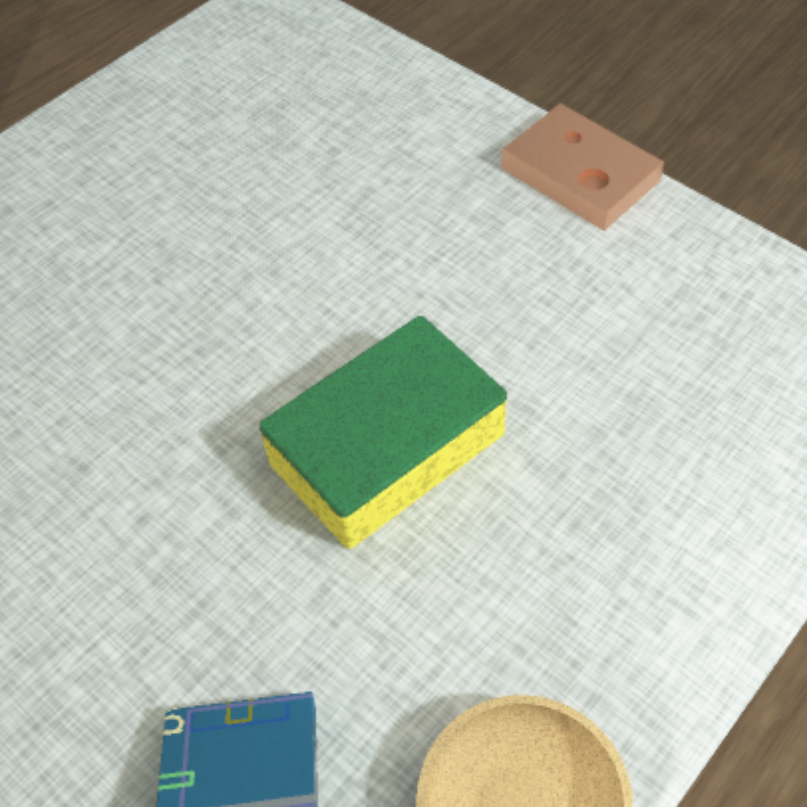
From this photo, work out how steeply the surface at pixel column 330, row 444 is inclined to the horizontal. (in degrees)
~0 deg.
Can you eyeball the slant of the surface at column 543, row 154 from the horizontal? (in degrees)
~0 deg.
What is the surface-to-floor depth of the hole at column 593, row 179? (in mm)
~6 millimetres.
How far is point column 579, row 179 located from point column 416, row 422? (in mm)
~217 millimetres.
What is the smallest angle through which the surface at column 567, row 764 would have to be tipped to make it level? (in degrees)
~28 deg.
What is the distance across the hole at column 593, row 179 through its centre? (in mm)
~19 millimetres.
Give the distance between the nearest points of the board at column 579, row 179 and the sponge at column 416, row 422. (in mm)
~141 millimetres.
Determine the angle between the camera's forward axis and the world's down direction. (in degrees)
~35 deg.
